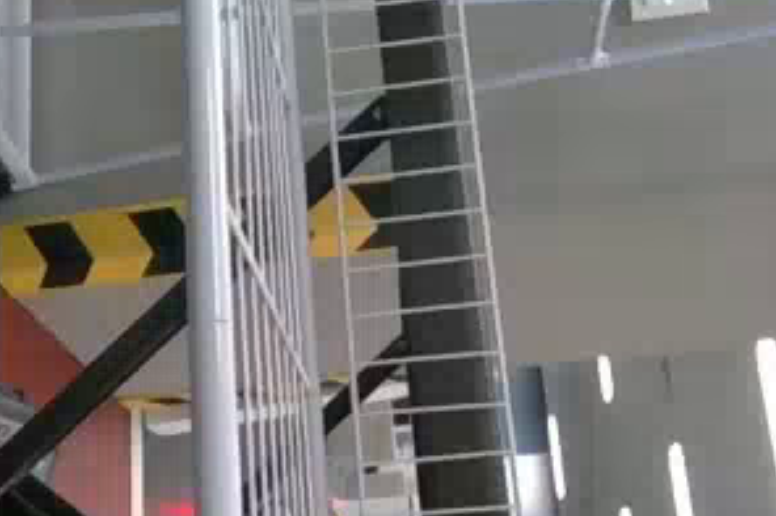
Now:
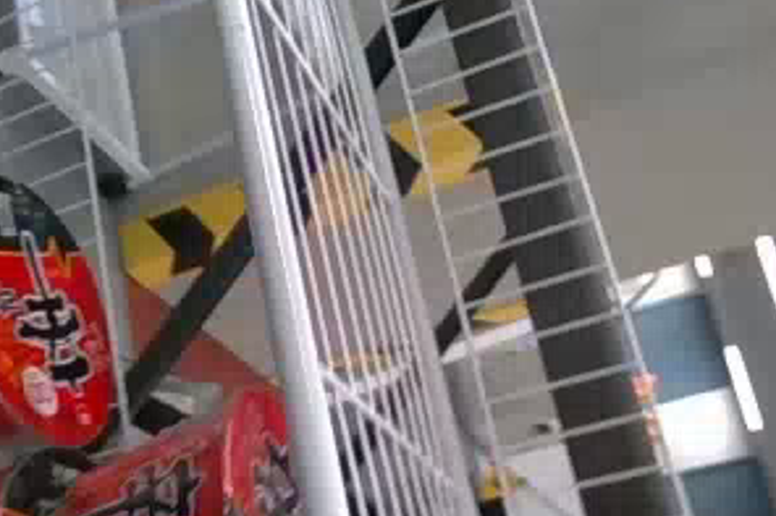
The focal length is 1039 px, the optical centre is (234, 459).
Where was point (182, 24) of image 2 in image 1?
[101, 45]
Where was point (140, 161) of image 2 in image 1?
[28, 164]
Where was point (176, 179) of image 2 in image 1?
[64, 191]
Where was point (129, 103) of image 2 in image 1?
[28, 105]
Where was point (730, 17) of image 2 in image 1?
[628, 159]
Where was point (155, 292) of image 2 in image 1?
[21, 302]
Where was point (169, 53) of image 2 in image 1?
[78, 60]
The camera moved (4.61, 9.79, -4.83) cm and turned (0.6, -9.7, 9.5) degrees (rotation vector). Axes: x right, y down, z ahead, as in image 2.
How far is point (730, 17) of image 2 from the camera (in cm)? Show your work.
In image 1: (628, 159)
Lens distortion: too large to triangulate
Estimated depth: about 152.5 cm
